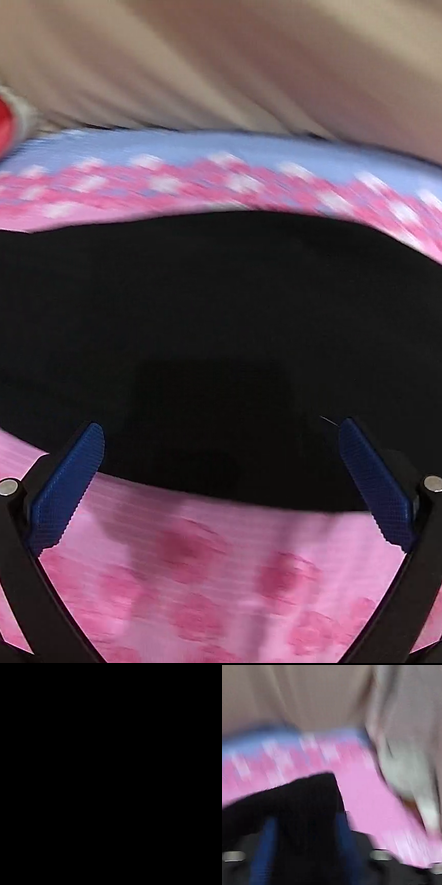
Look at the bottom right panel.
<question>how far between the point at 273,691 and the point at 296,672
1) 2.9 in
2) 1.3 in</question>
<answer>1) 2.9 in</answer>
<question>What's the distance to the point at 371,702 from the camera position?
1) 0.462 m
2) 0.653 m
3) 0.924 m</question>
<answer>1) 0.462 m</answer>
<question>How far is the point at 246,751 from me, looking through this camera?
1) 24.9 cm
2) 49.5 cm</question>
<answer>2) 49.5 cm</answer>
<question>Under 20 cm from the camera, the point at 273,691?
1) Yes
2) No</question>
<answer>2) No</answer>
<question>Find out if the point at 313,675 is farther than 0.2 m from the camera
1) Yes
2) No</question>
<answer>1) Yes</answer>
